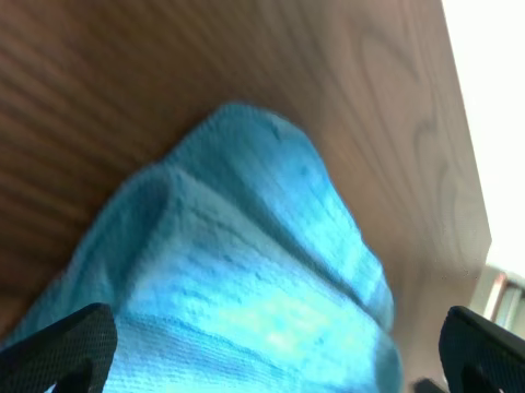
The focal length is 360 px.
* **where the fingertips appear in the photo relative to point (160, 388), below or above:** above
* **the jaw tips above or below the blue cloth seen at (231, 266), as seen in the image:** below
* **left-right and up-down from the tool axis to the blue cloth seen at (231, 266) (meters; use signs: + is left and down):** 0.017, 0.020
